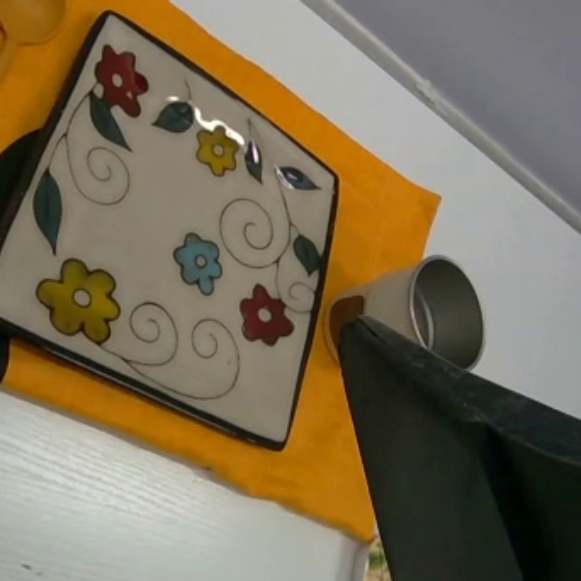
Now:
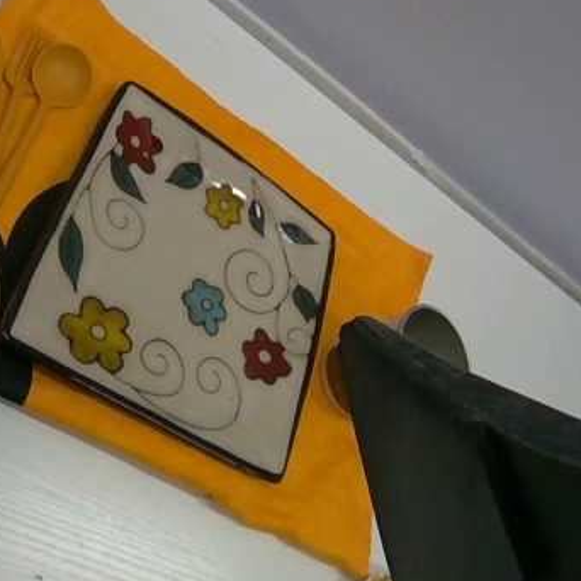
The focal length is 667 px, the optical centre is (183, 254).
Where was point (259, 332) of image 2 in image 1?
[258, 288]
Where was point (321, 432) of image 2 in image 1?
[325, 392]
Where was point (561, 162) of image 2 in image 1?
[578, 91]
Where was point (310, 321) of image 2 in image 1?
[312, 275]
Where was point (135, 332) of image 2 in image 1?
[122, 296]
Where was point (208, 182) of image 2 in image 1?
[199, 124]
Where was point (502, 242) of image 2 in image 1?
[510, 178]
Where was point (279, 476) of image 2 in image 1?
[281, 444]
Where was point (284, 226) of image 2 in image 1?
[284, 171]
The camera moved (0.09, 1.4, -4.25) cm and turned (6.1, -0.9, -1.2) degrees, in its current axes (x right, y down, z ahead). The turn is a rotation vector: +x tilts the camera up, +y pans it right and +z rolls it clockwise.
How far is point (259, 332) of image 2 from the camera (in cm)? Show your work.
Same point in image 1: (258, 288)
Lens distortion: small
With the camera's turn undone = (258, 288) rotated by (-6.1, 0.9, 1.2) degrees = (268, 362)
Disparity in y = 362 - 332 = 30 px
Pixels from centre = 362 - 254 = 108 px
Depth = (focal length * move down - pixels from centre * move ahead) / disparity = (667 * 1.4 - 108 * (-4.25)) / 30 = (933.8 - (-459)) / 30 = 1392.8 / 30 = 46.4 cm
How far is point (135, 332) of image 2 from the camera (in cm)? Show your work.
Same point in image 1: (122, 296)
Lens distortion: small
With the camera's turn undone = (122, 296) rotated by (-6.1, 0.9, 1.2) degrees = (130, 367)
Disparity in y = 367 - 332 = 35 px
Pixels from centre = 367 - 254 = 113 px
Depth = (focal length * move down - pixels from centre * move ahead) / disparity = (667 * 1.4 - 113 * (-4.25)) / 35 = (933.8 - (-480.25)) / 35 = 1414.05 / 35 = 40.4 cm
